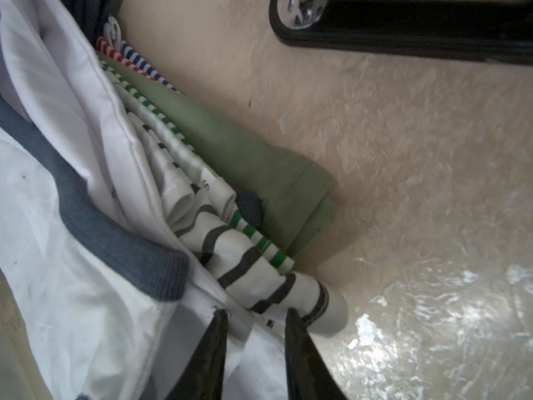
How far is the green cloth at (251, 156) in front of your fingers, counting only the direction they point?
5.8 centimetres
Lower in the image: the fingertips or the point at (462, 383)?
the point at (462, 383)
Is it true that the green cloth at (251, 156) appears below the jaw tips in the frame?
no
